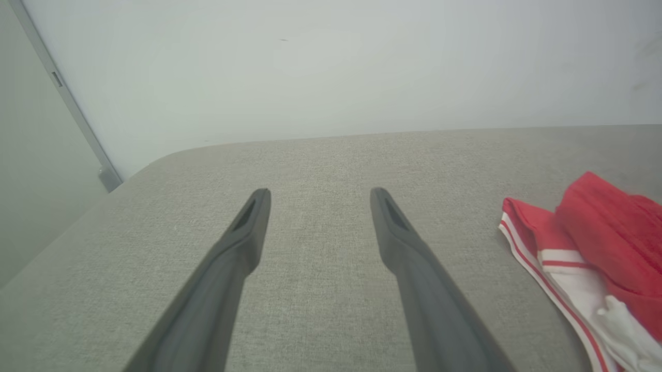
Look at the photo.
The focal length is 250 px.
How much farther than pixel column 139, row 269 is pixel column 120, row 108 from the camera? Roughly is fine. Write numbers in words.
forty-four centimetres
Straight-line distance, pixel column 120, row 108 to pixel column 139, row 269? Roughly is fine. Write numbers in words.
sixty-six centimetres
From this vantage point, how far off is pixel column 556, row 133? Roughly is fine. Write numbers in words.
forty centimetres
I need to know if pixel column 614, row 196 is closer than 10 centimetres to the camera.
no
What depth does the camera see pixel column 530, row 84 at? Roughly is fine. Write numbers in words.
fifty-nine centimetres
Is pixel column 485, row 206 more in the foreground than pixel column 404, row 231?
no
